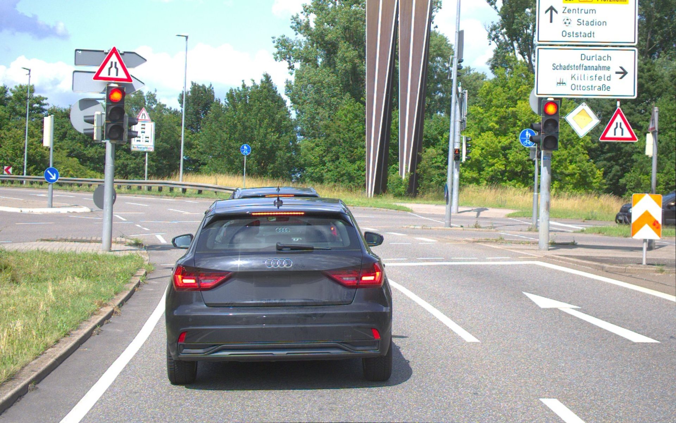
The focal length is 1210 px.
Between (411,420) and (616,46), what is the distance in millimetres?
20155

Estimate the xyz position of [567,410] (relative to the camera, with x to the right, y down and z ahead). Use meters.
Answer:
(1.56, 1.36, 8.13)

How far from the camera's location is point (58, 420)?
791cm

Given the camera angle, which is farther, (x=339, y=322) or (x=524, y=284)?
(x=524, y=284)

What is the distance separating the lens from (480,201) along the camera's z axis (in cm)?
6121

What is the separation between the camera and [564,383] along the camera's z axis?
9.47 metres

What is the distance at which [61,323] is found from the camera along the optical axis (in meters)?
11.7

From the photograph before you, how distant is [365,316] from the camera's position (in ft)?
28.7

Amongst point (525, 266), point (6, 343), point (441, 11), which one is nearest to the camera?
point (6, 343)

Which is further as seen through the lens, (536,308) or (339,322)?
(536,308)

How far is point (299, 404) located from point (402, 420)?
90 cm

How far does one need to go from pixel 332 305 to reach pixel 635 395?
235 cm

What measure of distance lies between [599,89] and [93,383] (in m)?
19.1

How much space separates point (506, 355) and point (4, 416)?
476 cm

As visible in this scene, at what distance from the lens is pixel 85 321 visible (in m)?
12.1

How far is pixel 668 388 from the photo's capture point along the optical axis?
30.3ft

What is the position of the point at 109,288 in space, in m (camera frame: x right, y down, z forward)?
(-2.88, 1.03, 15.35)

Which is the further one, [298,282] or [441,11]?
[441,11]

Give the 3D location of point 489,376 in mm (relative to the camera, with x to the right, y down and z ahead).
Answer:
(1225, 1342, 9627)

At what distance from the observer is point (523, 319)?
44.6ft

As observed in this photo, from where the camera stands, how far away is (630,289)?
17116 millimetres

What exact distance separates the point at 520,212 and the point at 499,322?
39.9 meters

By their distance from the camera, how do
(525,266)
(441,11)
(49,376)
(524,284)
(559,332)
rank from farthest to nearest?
(441,11)
(525,266)
(524,284)
(559,332)
(49,376)
